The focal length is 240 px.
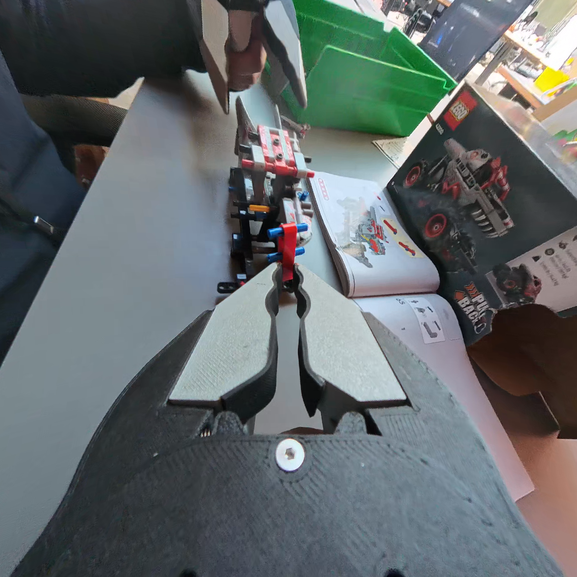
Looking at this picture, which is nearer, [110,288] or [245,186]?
[110,288]

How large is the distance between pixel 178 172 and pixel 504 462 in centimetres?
42.4

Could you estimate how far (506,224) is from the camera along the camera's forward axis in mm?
228

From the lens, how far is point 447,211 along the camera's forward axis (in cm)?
28.6

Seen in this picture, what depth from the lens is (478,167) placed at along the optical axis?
0.829ft

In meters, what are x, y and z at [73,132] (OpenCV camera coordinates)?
(-0.312, -0.225, 0.351)

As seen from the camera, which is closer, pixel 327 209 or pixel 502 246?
pixel 502 246

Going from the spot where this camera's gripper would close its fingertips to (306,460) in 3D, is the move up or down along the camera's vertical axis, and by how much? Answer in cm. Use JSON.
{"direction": "down", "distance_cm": 4.9}

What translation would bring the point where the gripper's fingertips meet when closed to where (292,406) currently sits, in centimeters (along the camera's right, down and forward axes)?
(0.3, 10.4, 3.3)

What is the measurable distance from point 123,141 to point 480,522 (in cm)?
36.5

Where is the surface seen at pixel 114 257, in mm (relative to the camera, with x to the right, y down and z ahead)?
(-143, -26, 199)

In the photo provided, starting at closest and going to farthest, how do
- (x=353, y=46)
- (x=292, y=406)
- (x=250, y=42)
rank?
(x=292, y=406)
(x=250, y=42)
(x=353, y=46)

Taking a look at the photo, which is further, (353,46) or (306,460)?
(353,46)

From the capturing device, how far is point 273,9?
0.249m

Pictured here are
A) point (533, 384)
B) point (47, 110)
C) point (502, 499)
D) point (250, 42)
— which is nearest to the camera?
point (502, 499)

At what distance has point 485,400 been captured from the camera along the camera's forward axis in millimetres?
242

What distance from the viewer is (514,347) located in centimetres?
28.4

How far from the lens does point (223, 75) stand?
0.770ft

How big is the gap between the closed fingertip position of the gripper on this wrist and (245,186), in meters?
0.115

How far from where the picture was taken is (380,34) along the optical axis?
0.490 metres

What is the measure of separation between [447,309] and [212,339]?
277mm

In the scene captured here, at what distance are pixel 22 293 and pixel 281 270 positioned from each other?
0.242 meters

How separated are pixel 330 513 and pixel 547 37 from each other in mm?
6127

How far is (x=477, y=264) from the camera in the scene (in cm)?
25.2

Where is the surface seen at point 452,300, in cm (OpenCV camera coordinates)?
(18.9, 1.3, 27.9)

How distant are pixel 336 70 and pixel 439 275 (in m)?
0.308

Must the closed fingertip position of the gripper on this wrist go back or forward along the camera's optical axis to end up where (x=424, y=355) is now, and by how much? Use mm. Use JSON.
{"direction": "forward", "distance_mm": 88}
